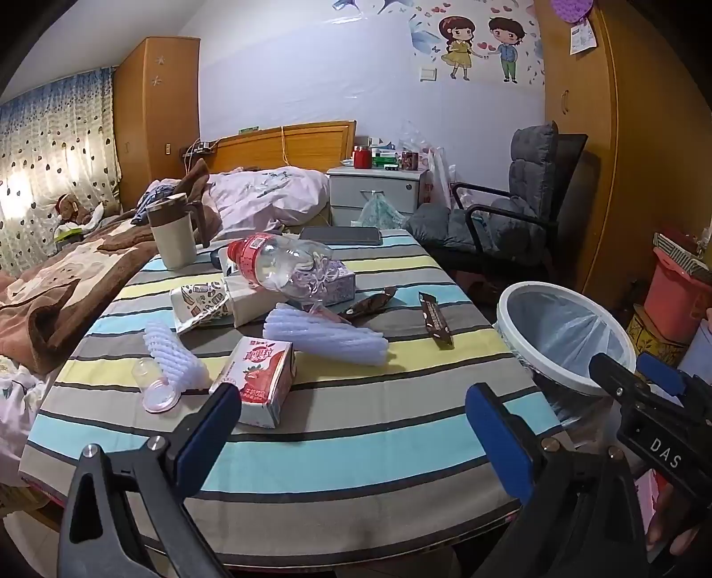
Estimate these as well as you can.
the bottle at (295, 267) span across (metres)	0.055
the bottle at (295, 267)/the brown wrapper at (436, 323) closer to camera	bottle
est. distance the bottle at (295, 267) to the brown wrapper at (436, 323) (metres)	0.163
